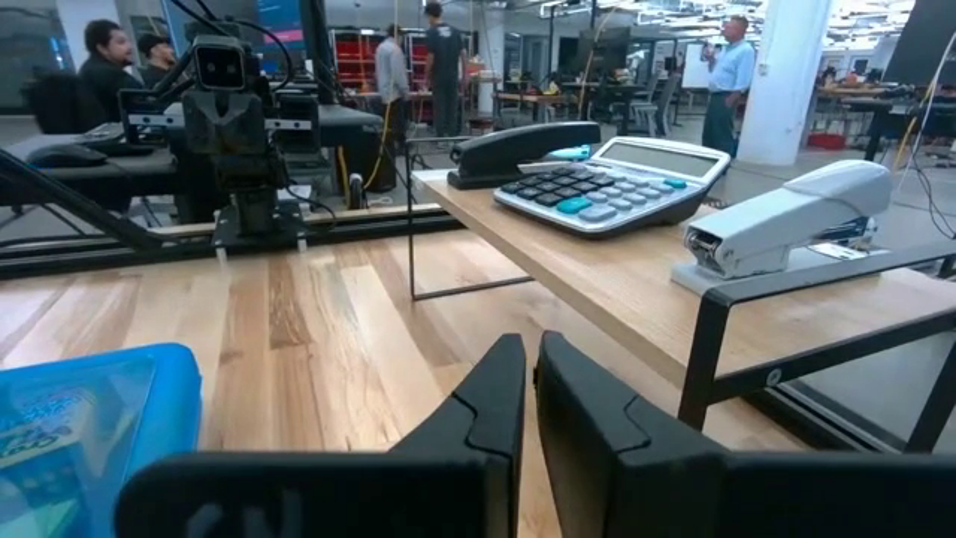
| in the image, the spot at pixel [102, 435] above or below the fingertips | below |
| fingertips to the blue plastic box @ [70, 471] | 28 centimetres |
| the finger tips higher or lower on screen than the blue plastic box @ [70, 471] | higher |
